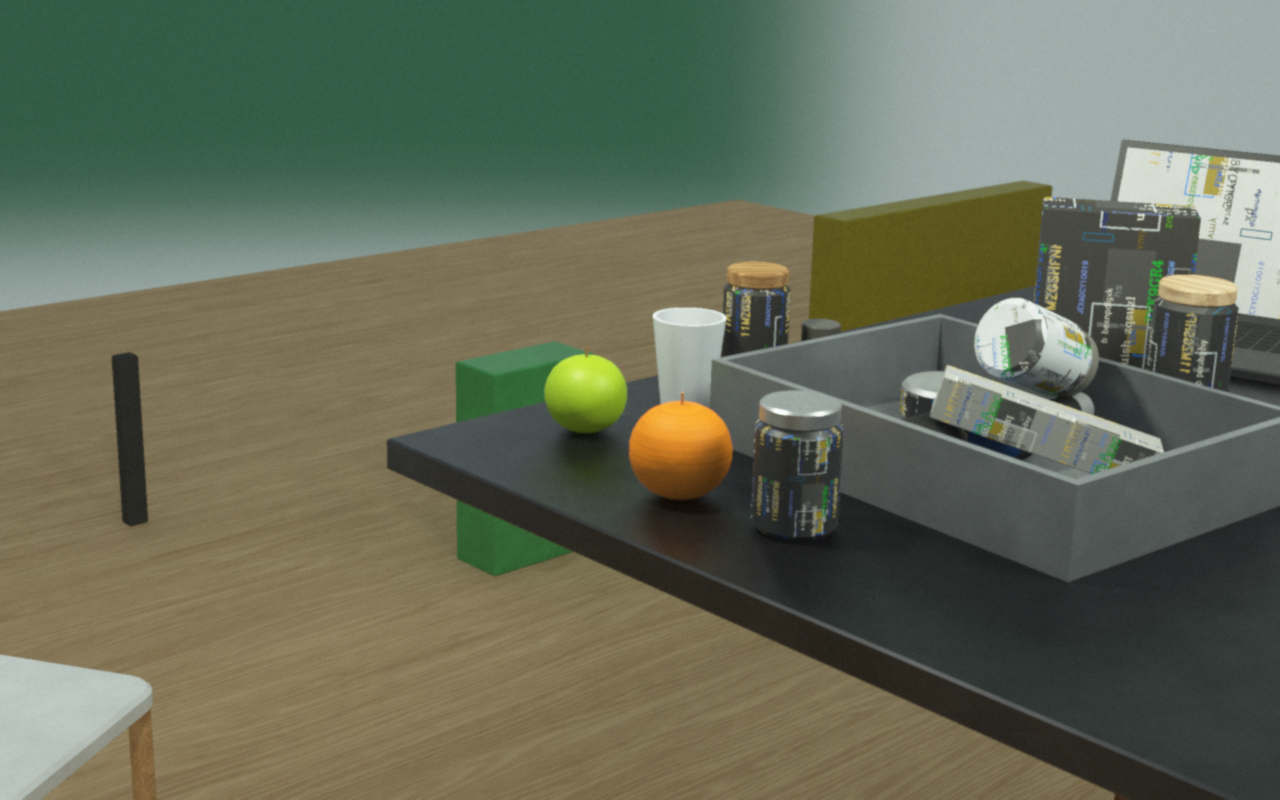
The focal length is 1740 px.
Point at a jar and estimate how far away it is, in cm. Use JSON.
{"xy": [797, 465], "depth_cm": 130.5}
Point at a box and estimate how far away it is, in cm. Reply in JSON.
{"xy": [1038, 424], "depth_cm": 140.0}
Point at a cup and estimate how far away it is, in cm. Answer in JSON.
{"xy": [687, 352], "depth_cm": 159.7}
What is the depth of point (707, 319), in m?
1.65
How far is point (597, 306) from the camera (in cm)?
592.7
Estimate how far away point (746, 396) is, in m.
1.51
